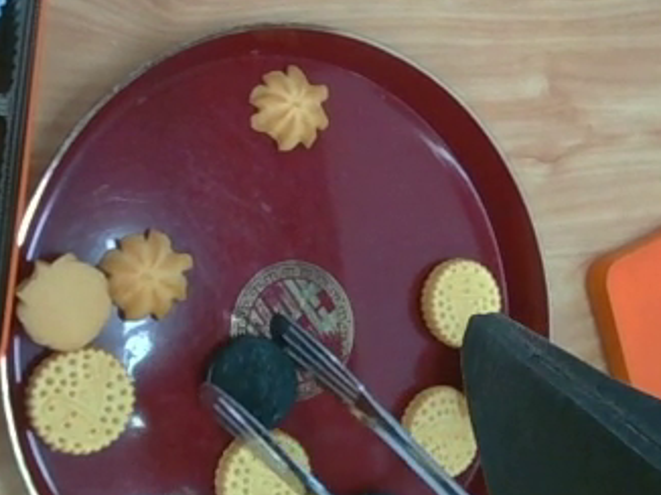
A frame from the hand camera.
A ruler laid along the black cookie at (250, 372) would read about 0.05 m.
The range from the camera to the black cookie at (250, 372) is 0.42 m.
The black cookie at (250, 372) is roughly 0.03 m across.
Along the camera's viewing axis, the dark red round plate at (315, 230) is 0.45 m out.
